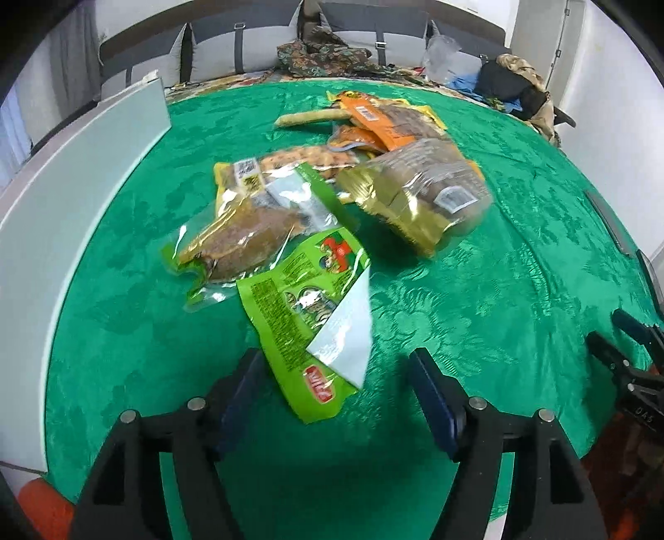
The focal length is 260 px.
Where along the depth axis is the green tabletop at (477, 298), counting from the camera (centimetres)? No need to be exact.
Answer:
roughly 15cm
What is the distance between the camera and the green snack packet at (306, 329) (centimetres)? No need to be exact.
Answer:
roughly 12cm
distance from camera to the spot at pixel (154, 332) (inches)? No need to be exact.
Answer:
roughly 5in
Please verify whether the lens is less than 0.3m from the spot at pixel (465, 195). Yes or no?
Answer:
yes
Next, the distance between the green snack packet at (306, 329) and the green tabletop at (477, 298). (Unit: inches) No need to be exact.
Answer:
roughly 5in
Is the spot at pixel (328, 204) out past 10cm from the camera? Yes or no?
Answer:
yes
